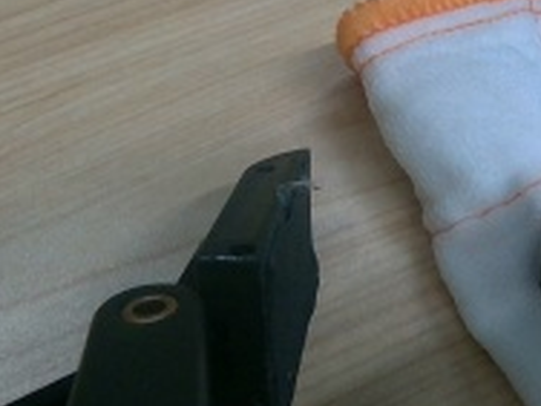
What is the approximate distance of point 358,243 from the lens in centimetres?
11.2

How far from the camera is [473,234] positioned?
0.094 m

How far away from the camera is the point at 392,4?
0.109m

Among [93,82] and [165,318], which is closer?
[165,318]

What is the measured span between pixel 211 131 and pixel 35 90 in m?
0.034

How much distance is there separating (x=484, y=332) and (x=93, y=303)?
63 mm

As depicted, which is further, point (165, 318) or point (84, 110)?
point (84, 110)

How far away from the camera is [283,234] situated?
0.079m

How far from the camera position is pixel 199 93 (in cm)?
12.6

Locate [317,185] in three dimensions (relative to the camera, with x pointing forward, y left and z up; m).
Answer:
(0.118, -0.009, 0.003)

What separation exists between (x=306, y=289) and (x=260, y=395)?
0.77 inches

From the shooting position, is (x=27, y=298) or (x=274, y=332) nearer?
(x=274, y=332)

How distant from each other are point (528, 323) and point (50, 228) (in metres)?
0.080

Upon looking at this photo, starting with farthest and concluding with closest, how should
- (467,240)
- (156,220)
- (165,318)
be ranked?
(156,220)
(467,240)
(165,318)

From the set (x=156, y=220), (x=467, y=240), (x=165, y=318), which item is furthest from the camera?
(x=156, y=220)

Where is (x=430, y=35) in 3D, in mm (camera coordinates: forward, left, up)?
(109, -29, 30)

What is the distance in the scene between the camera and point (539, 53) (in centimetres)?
11.7

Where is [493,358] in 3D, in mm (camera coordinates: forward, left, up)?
(96, -35, -25)

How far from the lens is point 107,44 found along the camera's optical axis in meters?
0.131

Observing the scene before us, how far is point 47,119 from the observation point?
4.85 inches

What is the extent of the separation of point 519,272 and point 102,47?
91 millimetres

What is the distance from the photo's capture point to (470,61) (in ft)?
0.356

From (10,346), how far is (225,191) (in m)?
0.042
